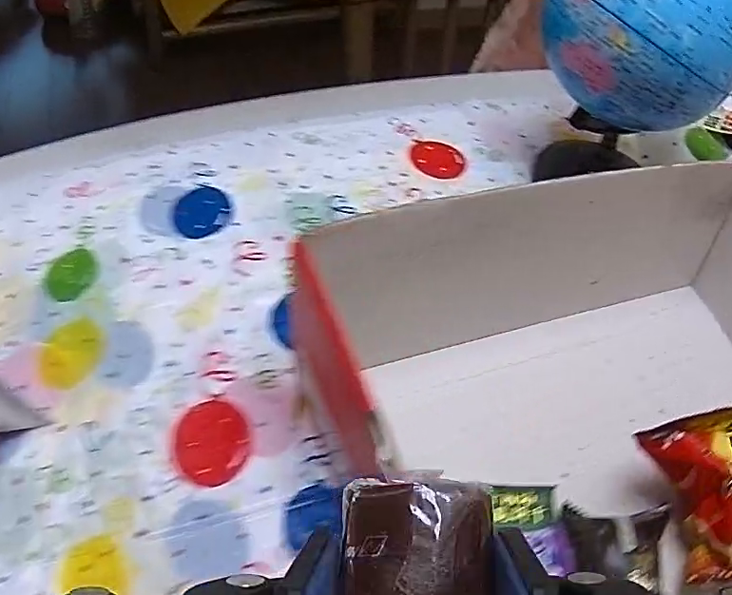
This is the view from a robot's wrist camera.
[request] Estimate the camera's range to the dark brown wrapped snack @ [414, 552]. No need to be exact. Write numbers in words.
[reply] Five inches
[request] Check if the globe @ [645, 28] is closer to camera than the balloon-print tablecloth @ [89, 239].
[reply] Yes
[request] Give me the depth of pixel [83, 28]. No need to be exact. Write numbers in words.
[reply] Eighty-three inches
[request] Tell me the distance from the camera to the red snack bag @ [725, 493]. No need to be exact. Write numbers in words.
[reply] Eleven inches
